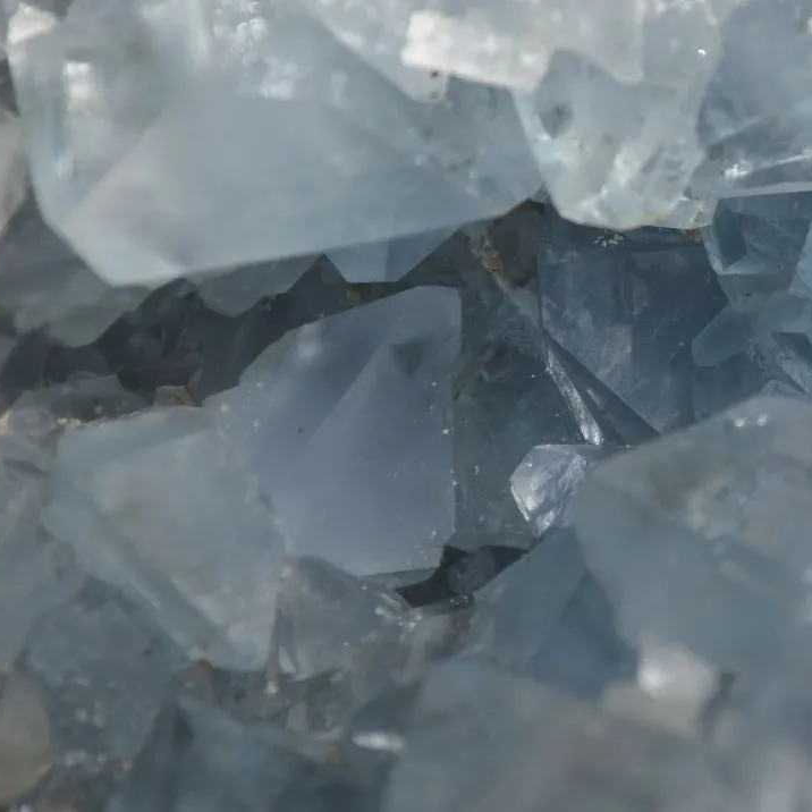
The pale blue crystal seen at (235, 120) — depth? (Unit: millimetres) Return JSON.
=> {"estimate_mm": 107}
